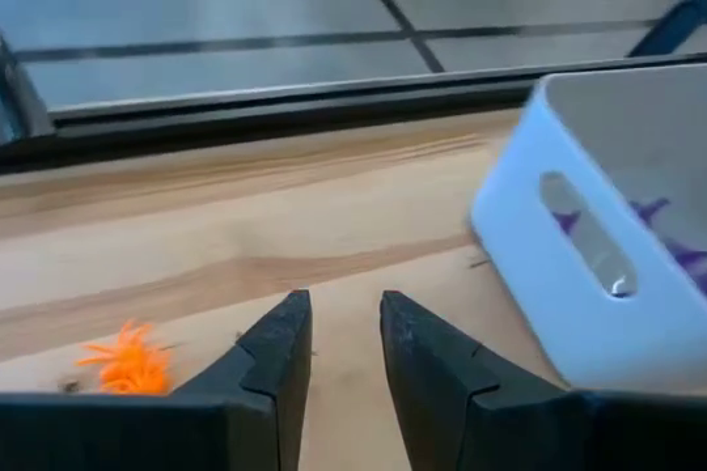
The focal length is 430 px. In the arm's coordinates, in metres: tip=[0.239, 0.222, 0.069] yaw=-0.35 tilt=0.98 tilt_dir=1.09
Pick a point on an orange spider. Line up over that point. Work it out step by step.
Orange spider: at (132, 374)
Spot straight below the gripper: (300, 398)
Gap right in the picture ≈ -0.068 m
Gap up in the picture ≈ 0.005 m
Picture right, in the arm's axes = (cos(yaw), sin(yaw)) = (cos(-0.35), sin(-0.35)) = (0.939, -0.343)
Picture up, in the arm's axes = (-sin(yaw), cos(yaw)) = (0.343, 0.939)
Move = gap right * picture right + gap up * picture up = -0.068 * (0.939, -0.343) + 0.005 * (0.343, 0.939) = (-0.062, 0.028) m
Target = tip + move = (0.239, 0.222) + (-0.062, 0.028) = (0.177, 0.250) m
Distance to move = sqrt((-0.062)^2 + 0.028^2) = 0.068 m
Lined up before the move (within 0.02 m)? 0.068 >= 0.02, so no
